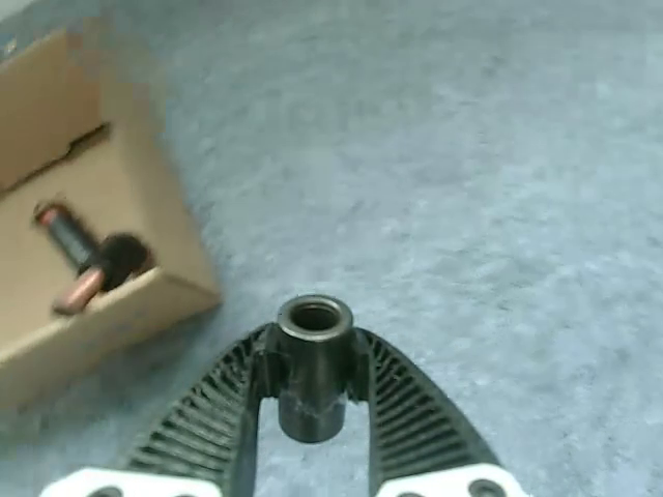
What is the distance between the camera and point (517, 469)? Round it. About 0.18m from the camera.
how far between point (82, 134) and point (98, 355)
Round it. Roughly 0.13m in a straight line.
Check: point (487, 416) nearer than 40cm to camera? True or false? true
